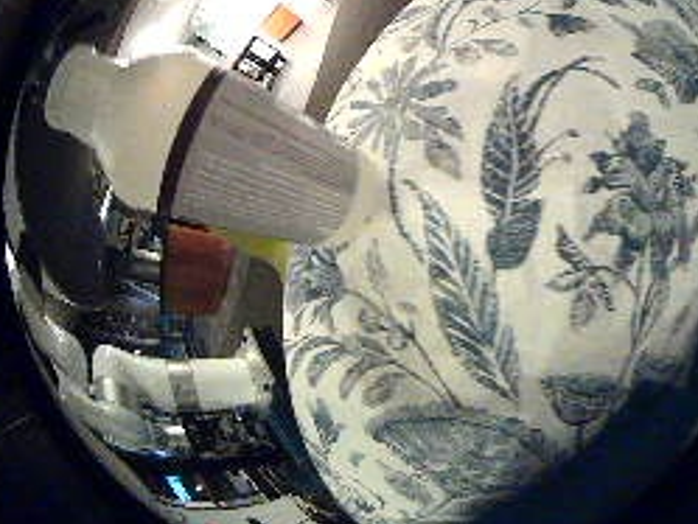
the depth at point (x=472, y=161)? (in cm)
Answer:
9.0 cm
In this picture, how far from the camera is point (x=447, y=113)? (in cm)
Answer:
9.8 cm
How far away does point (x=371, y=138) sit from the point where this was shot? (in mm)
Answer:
142 mm
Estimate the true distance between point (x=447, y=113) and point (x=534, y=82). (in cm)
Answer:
5.8 cm
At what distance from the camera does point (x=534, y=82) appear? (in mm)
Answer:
58 mm
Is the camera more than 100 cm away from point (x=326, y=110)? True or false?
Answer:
True
